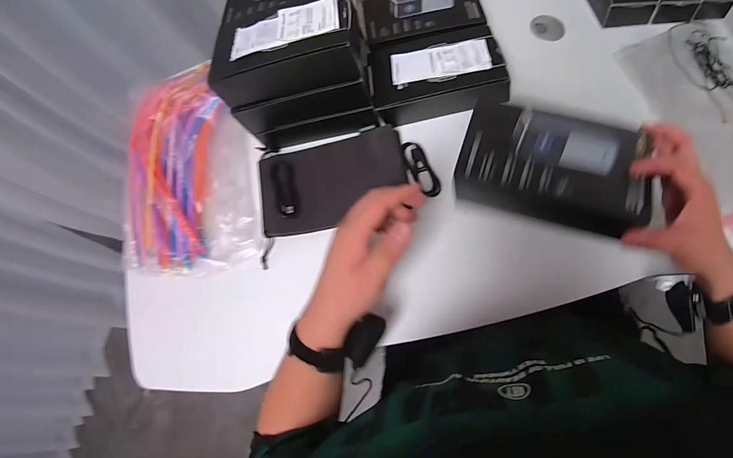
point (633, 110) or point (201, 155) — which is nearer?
point (633, 110)

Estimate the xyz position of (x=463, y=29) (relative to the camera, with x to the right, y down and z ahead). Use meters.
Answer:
(0.132, -0.278, 0.483)

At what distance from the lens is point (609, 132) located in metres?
0.30

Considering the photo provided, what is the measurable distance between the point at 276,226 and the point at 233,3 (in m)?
0.32

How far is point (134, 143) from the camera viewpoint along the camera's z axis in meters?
0.56

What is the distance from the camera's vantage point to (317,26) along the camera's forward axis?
38.1 cm

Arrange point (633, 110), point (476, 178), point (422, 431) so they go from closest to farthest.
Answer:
point (422, 431) < point (476, 178) < point (633, 110)

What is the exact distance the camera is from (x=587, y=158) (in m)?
0.30

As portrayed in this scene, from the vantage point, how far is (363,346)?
41.9 cm

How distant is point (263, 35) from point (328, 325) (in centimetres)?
32.3

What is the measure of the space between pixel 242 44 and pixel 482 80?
30.4 centimetres

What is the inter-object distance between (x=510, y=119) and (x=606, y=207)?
0.12 meters

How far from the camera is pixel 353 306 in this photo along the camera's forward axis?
0.36m

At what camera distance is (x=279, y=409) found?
0.41 m

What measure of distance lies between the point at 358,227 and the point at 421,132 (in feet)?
0.76

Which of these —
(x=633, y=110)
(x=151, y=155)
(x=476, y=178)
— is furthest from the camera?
(x=151, y=155)

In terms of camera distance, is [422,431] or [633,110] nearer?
[422,431]

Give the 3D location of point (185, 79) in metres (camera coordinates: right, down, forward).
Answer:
(-0.314, -0.238, 0.573)

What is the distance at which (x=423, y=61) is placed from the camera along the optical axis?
478 mm

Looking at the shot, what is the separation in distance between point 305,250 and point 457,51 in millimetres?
338

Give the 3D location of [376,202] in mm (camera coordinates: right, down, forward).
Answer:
(9, -24, 362)

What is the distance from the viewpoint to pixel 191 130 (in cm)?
57.6
